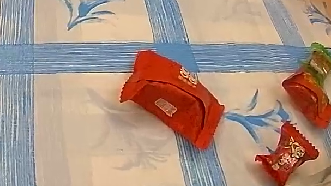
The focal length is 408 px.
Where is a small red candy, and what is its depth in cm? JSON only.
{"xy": [287, 154], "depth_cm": 24.5}
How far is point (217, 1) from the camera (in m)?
0.338
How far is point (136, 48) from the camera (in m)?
0.287
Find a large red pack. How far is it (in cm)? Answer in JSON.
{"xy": [171, 98], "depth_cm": 24.5}
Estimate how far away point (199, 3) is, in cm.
33.0
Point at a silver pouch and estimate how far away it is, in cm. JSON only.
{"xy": [315, 185], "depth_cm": 24.1}
